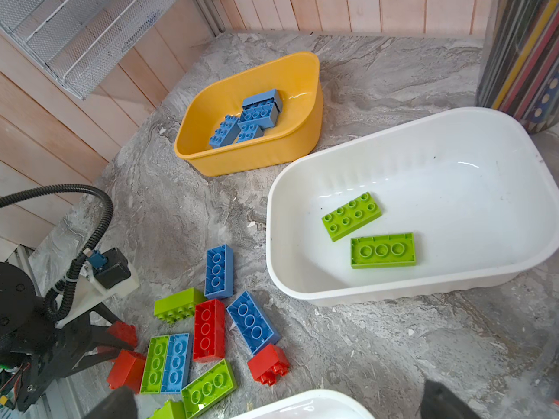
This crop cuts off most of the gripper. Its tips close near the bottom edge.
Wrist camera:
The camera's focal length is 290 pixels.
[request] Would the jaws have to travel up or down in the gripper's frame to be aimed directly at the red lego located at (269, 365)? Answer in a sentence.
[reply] To aim directly at the red lego located at (269, 365), the end effector must shift, in its own frame, down.
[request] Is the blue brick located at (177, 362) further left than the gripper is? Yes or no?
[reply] yes
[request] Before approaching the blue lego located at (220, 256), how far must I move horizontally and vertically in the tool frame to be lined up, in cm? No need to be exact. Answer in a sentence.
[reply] The in-plane displacement from the gripper axis to the blue lego located at (220, 256) amounts to 7 centimetres to the left and 11 centimetres down.
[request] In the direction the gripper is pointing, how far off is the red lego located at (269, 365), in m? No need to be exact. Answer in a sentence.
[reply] Along the tool axis, the red lego located at (269, 365) sits beyond the tool tip by 0.14 metres.
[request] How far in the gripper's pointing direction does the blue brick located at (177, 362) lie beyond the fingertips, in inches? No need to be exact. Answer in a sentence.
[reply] Moving straight along its axis, the tool tip reaches the level of the blue brick located at (177, 362) after 8 inches.
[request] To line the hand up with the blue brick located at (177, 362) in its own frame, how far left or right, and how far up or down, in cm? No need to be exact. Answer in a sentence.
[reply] Aligning the claw with the blue brick located at (177, 362) in the gripper's frame takes 12 centimetres to the left and 21 centimetres down.
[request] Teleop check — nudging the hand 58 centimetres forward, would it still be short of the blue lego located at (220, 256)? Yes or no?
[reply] no
